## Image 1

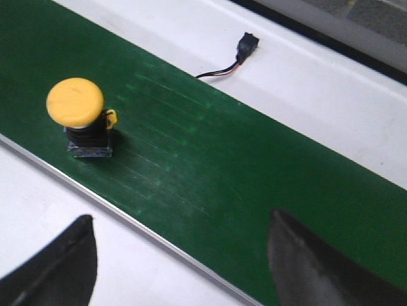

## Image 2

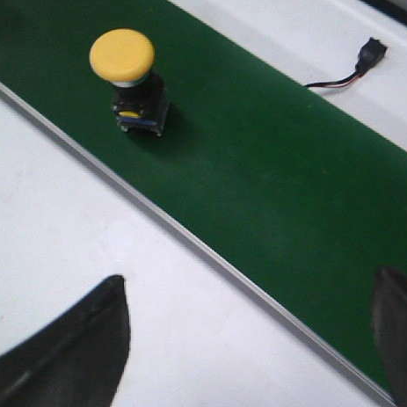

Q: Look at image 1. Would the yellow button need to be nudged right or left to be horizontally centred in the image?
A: right
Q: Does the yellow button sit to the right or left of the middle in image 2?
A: left
